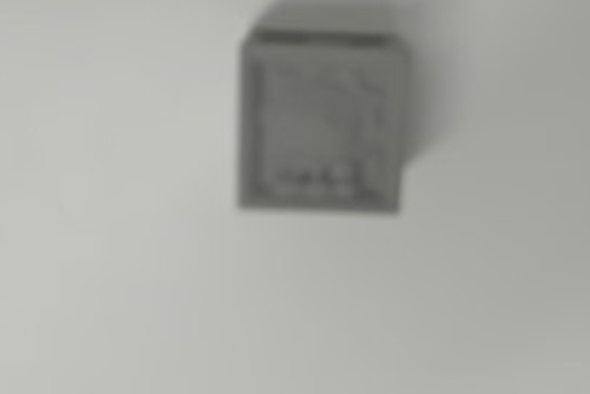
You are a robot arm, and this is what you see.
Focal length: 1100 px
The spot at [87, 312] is 0.000 meters above the work surface.
